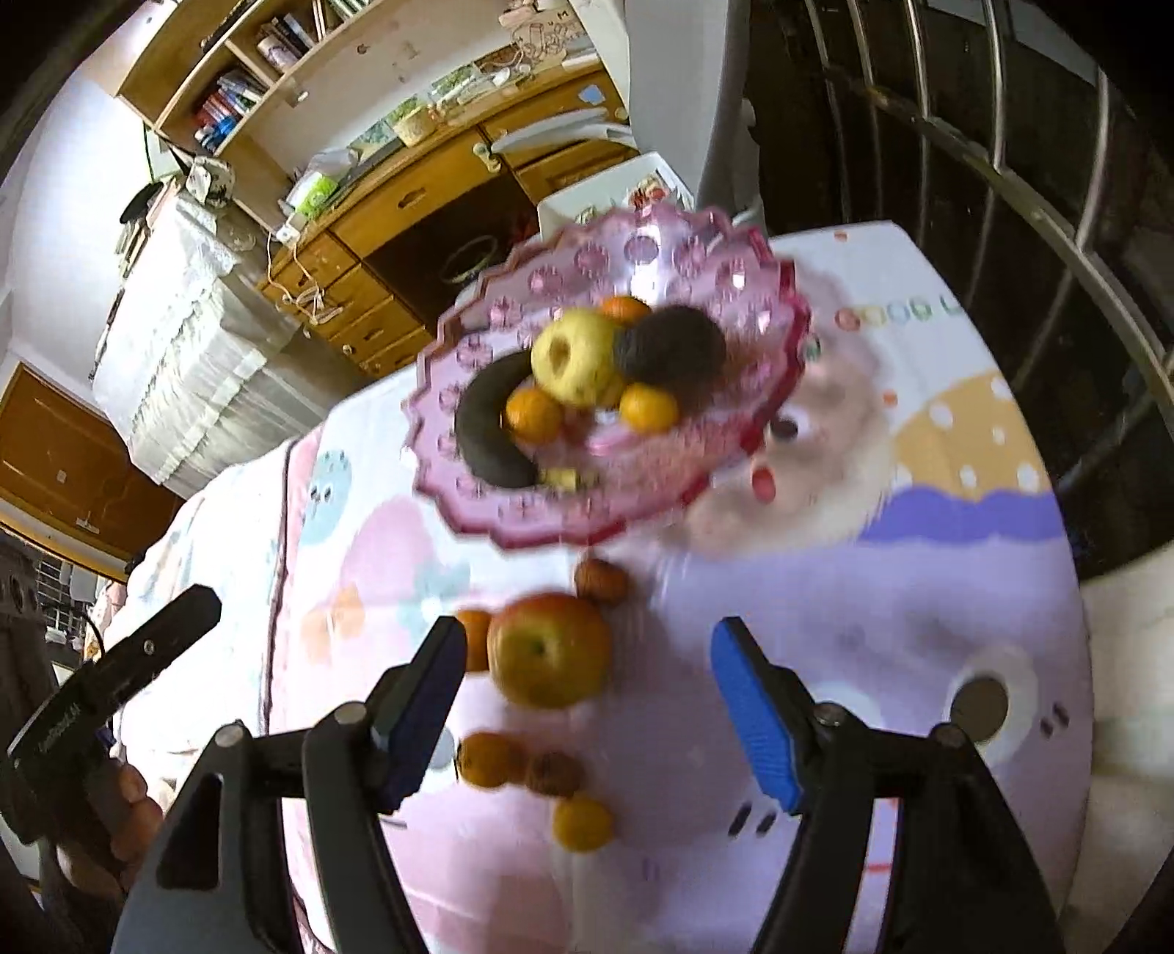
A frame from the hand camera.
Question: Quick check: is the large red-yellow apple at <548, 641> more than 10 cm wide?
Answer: No.

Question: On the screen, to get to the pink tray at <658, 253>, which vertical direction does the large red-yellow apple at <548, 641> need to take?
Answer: Up.

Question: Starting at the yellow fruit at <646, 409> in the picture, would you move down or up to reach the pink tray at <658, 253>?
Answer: Up.

